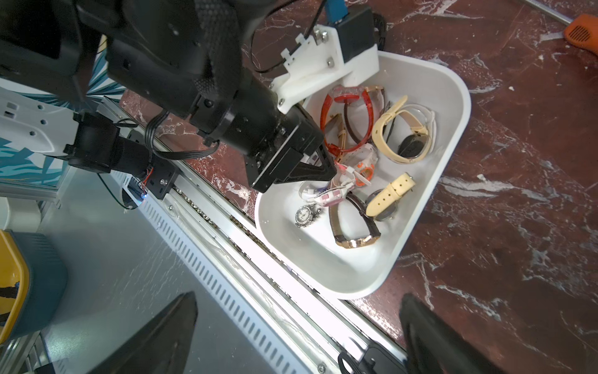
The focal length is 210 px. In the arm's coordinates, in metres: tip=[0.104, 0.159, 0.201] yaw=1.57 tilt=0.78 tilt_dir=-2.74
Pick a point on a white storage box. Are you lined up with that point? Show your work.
White storage box: pixel (345, 273)
Spot straight below the gripper: (349, 262)
Error right in the picture ≈ -0.004 m
Error up in the picture ≈ -0.012 m
Picture right, in the arm's axes = (cos(yaw), sin(yaw)) = (cos(1.57), sin(1.57)) = (0.001, 1.000)
Picture up, in the arm's axes = (-sin(yaw), cos(yaw)) = (-1.000, 0.001)
Move = error right × picture right + error up × picture up = -0.004 × (0.001, 1.000) + (-0.012) × (-1.000, 0.001) = (0.012, -0.004) m
Goal = tip + move = (0.104, 0.159) + (0.012, -0.004) = (0.116, 0.155) m
Distance to move = √(0.012² + (-0.004)²) = 0.013 m
Lined up (within 0.02 m)? 0.013 < 0.02, so yes
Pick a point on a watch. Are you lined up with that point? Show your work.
Watch: pixel (347, 243)
Spot straight below the gripper: (349, 262)
Error right in the picture ≈ 0.004 m
Error up in the picture ≈ 0.023 m
Picture right, in the arm's axes = (cos(yaw), sin(yaw)) = (cos(1.57), sin(1.57)) = (0.001, 1.000)
Picture up, in the arm's axes = (-sin(yaw), cos(yaw)) = (-1.000, 0.001)
Move = error right × picture right + error up × picture up = 0.004 × (0.001, 1.000) + 0.023 × (-1.000, 0.001) = (-0.023, 0.004) m
Goal = tip + move = (0.104, 0.159) + (-0.023, 0.004) = (0.081, 0.163) m
Distance to move = √((-0.023)² + 0.004²) = 0.023 m
Lined up (within 0.02 m)? 0.023 ≥ 0.02, so no
